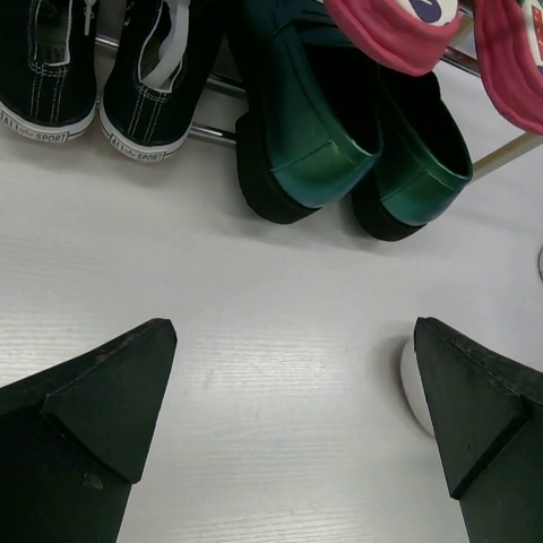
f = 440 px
How far must the jaws travel forward to reach the level of the dark teal slip-on at (309, 132)? -> 20 centimeters
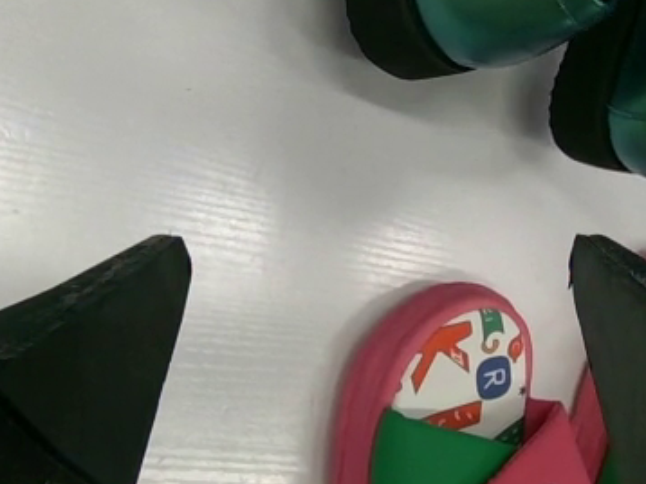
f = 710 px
How far must the jaws travel forward to reach the level of the flip-flop at (446, 450)? -> 2 centimeters
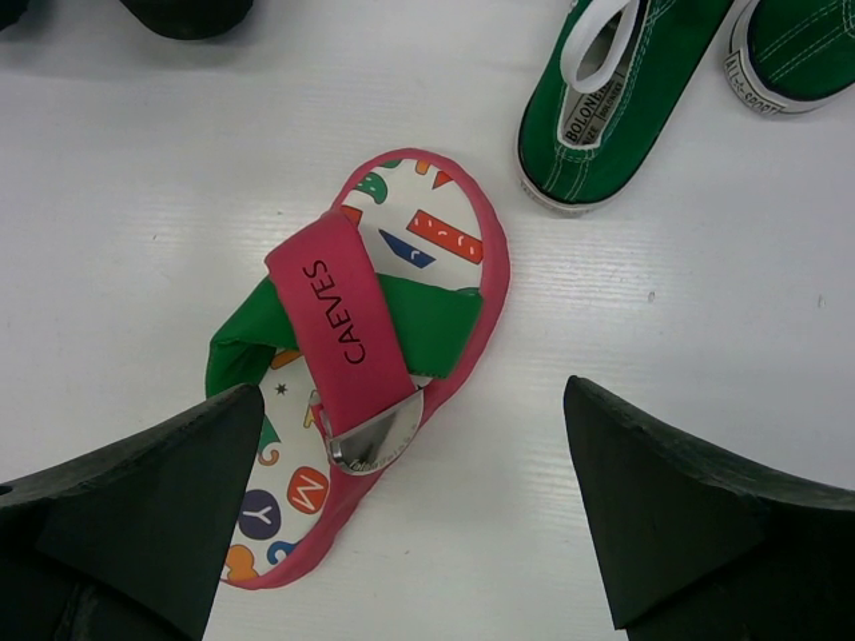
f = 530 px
How far must the jaws travel forward to reach the level of the green sneaker at (589, 130)? -> 13 centimeters
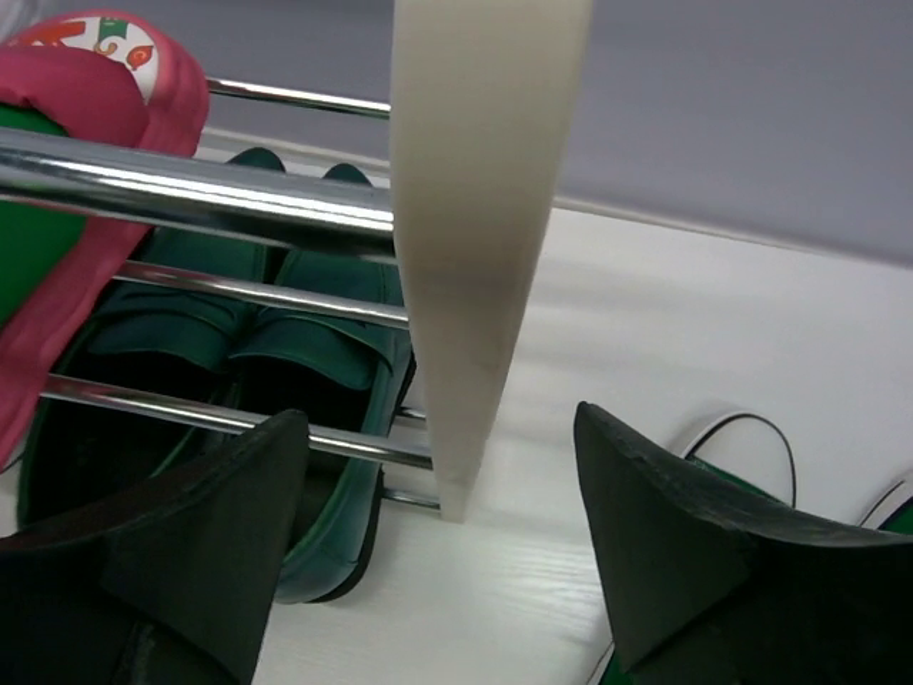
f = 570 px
How far must the jaws travel forward to reach the level of the dark teal slip-on at (153, 338)? -> 12 centimeters
